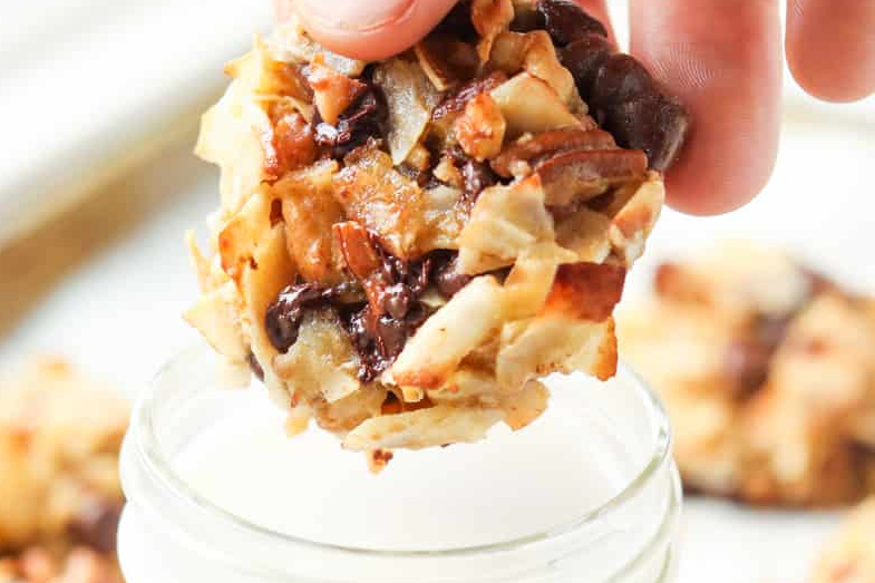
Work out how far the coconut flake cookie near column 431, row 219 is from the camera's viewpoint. Maybe 36.3 centimeters.
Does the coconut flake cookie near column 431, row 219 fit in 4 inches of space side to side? yes
